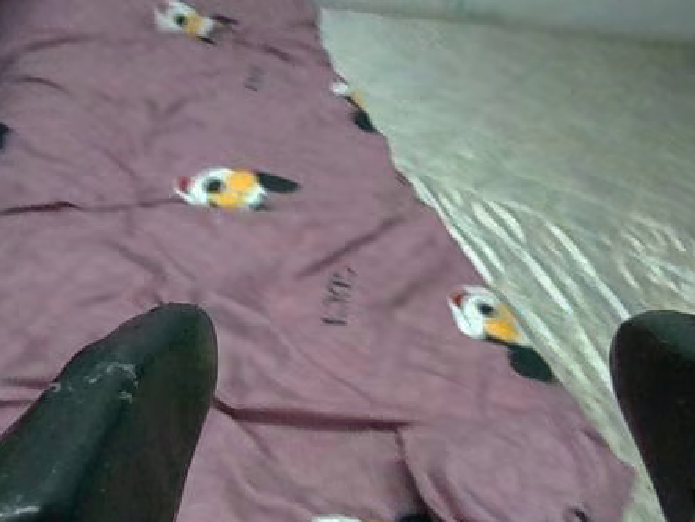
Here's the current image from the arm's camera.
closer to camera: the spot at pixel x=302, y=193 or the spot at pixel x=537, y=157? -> the spot at pixel x=302, y=193
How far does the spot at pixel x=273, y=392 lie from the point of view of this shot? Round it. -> roughly 50 cm
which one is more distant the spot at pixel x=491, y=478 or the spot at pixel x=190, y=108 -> the spot at pixel x=190, y=108
